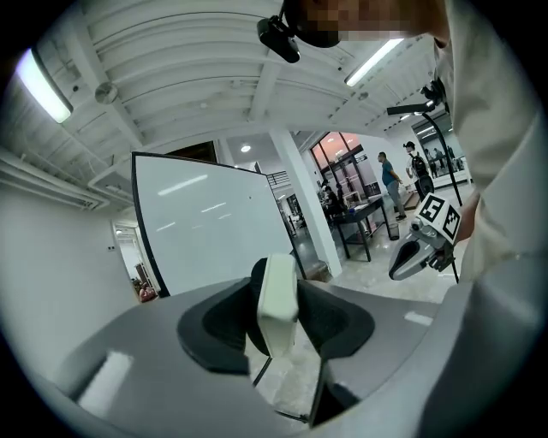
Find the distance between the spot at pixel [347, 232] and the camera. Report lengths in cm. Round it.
I'd estimate 327 cm.
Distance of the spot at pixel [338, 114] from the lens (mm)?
The camera is 2250 mm from the spot at pixel [338, 114].
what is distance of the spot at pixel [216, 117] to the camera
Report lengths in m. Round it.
Roughly 1.50 m.
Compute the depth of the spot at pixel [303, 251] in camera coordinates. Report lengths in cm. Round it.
Close to 271 cm.
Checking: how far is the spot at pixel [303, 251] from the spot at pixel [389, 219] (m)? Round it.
Approximately 2.58 m.
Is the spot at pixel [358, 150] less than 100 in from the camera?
no
